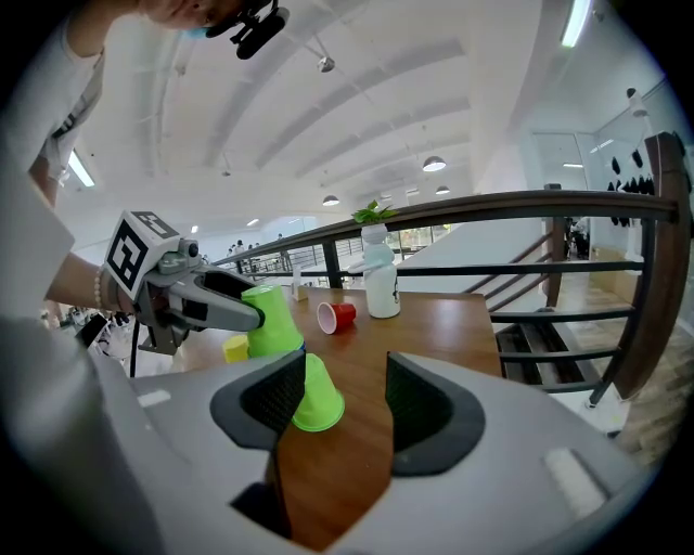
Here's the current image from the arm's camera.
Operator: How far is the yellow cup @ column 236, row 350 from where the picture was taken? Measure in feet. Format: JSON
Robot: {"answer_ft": 0.8}
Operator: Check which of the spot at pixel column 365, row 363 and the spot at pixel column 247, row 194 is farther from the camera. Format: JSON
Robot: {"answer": "spot at pixel column 247, row 194"}
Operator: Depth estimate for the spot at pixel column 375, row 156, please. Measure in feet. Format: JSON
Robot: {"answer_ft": 14.0}
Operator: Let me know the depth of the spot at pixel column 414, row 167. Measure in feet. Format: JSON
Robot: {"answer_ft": 14.9}
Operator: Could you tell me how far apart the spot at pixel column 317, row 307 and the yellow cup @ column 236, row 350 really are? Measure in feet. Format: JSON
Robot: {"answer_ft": 1.1}
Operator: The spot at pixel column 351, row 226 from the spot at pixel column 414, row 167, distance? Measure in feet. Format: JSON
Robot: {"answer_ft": 18.0}
